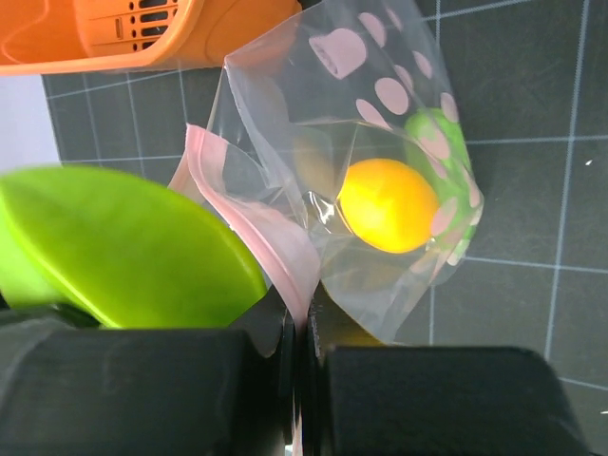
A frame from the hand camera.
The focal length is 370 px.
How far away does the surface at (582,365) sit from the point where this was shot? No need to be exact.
Around 33 centimetres.
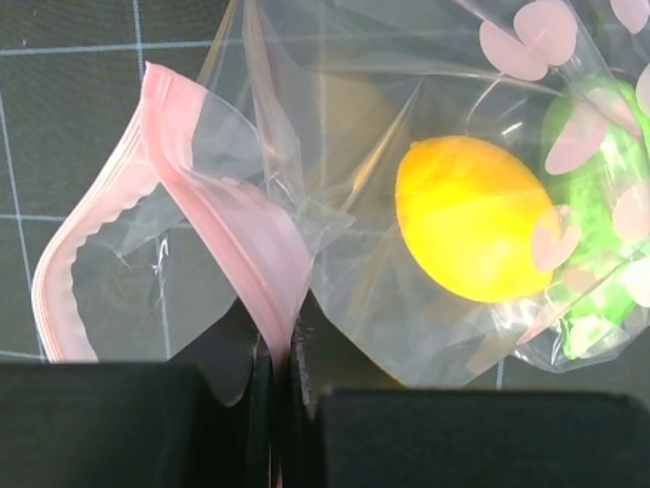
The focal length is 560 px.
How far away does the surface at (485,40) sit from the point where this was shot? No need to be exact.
Around 28 centimetres.
